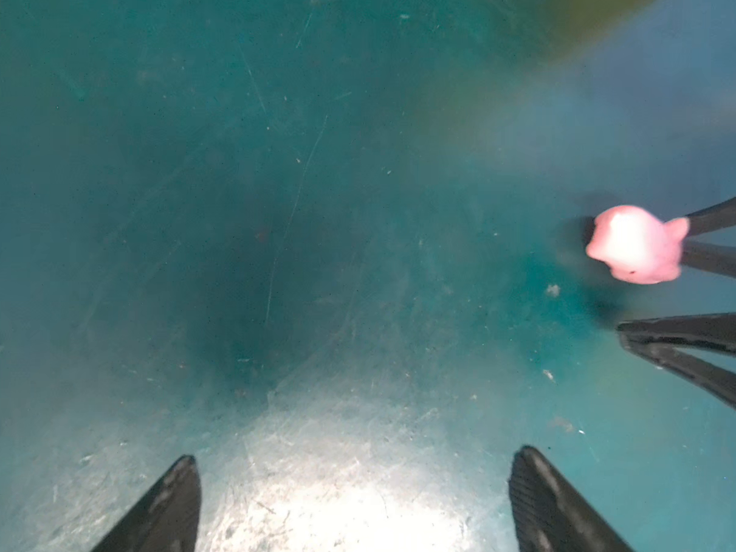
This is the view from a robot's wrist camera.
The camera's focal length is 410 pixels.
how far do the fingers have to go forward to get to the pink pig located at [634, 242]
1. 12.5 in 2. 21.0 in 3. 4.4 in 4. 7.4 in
3
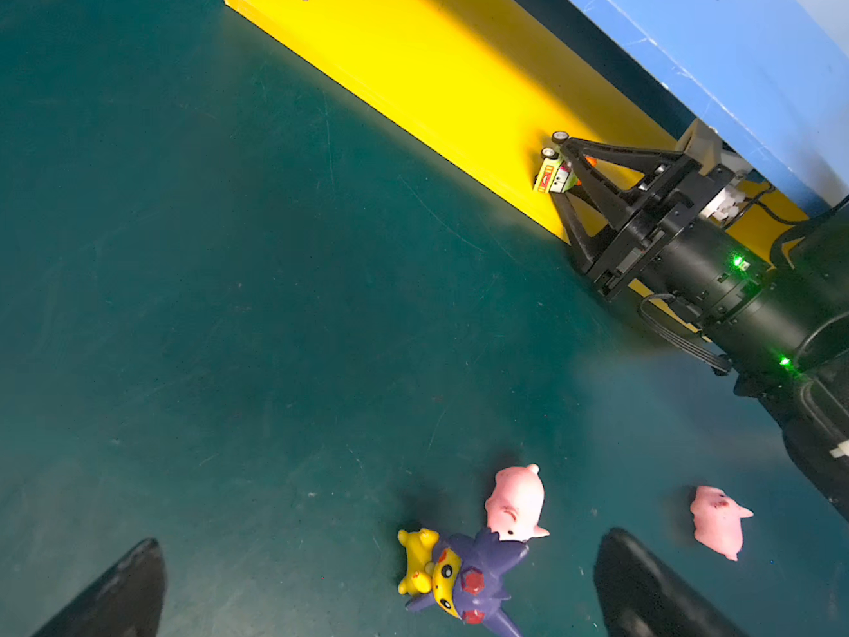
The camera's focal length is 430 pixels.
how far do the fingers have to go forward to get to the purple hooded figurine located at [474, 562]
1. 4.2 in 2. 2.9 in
2
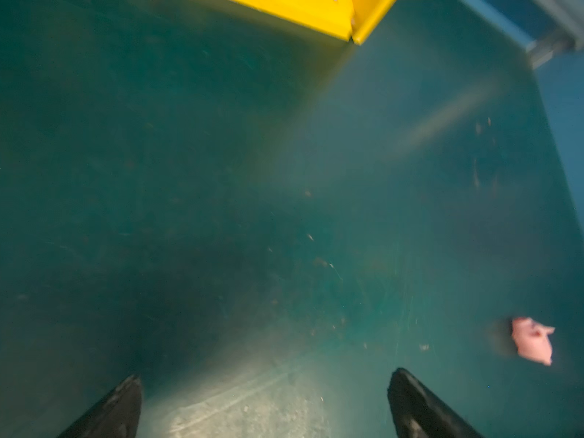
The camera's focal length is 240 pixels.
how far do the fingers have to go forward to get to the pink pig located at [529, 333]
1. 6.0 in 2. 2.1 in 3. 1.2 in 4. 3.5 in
1
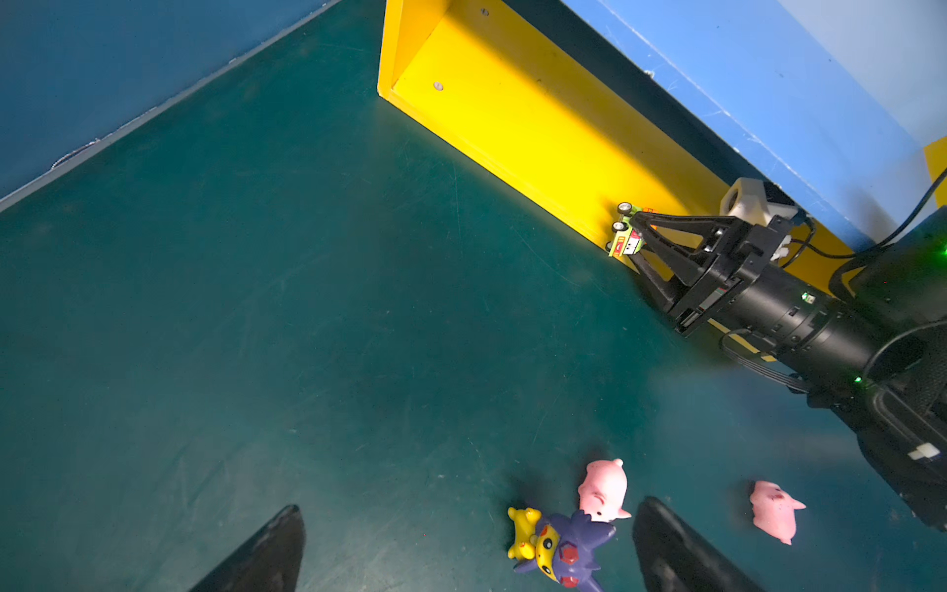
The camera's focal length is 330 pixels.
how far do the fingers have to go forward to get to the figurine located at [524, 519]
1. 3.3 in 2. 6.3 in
1
